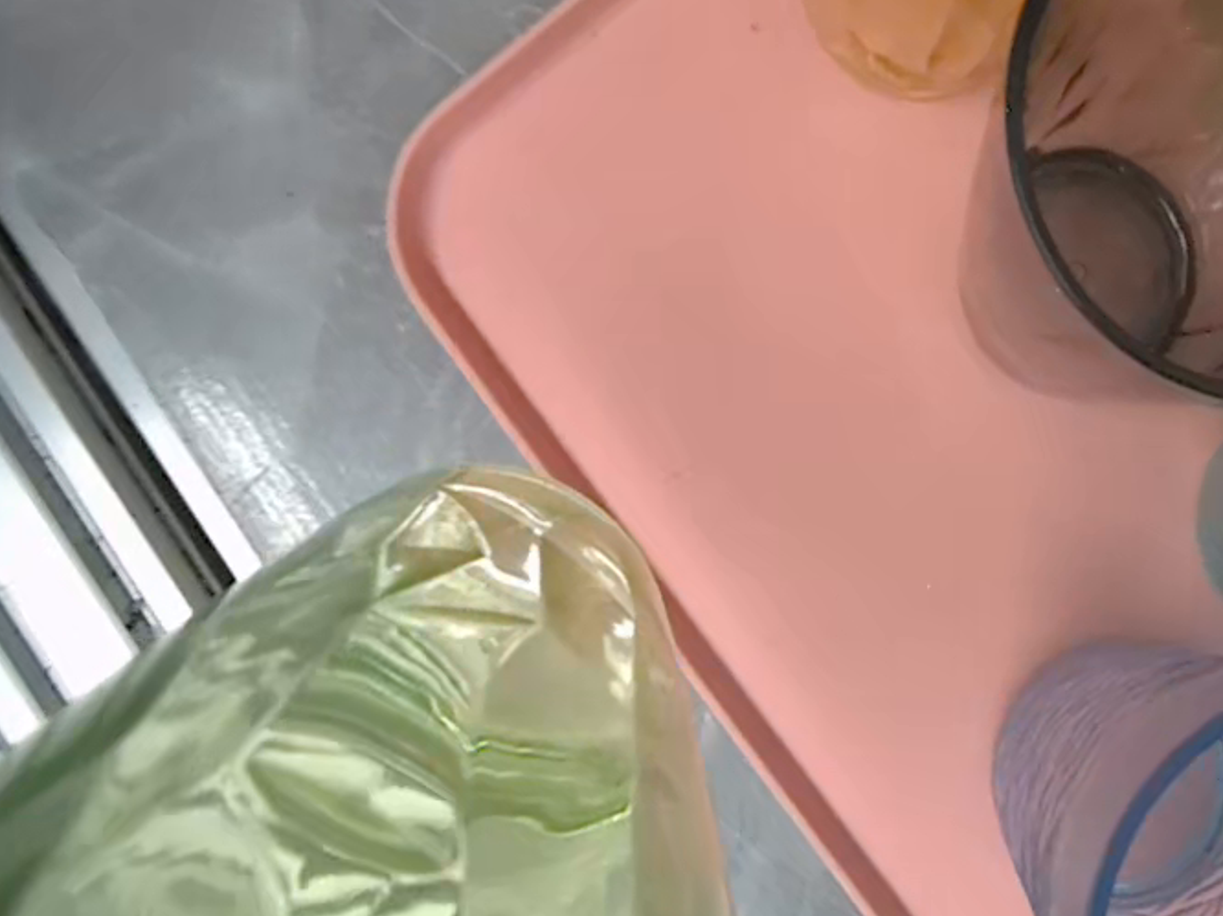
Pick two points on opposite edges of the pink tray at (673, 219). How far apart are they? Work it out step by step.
True size ≈ 12.9 cm
Edges: (788, 805), (1193, 505)
Apparent size = √((1193 − 788)² + (805 − 505)²) = 504 px
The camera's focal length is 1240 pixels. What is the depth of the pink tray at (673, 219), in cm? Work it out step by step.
Depth = focal length × true size ÷ apparent size = 1240 × 12.9 ÷ 504 = 31.7 cm
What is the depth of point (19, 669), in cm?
33.2
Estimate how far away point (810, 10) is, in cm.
31.5
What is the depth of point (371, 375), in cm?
33.0
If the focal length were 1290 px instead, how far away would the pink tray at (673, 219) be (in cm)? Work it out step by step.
Depth = focal length × true size ÷ apparent size = 1290 × 12.9 ÷ 504 = 33.0 cm
